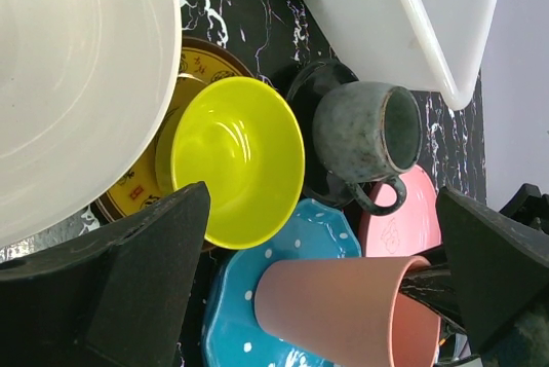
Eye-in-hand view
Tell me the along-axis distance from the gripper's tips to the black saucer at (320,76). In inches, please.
8.6 in.
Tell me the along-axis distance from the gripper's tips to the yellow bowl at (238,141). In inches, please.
4.7 in.
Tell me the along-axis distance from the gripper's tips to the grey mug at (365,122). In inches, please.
5.9 in.
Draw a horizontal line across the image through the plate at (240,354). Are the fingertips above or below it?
Above.
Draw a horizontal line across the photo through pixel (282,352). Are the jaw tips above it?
Yes.
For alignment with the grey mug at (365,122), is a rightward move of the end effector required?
Yes.
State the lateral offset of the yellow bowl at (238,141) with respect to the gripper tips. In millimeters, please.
Left: 69 mm.
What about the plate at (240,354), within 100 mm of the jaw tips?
No.
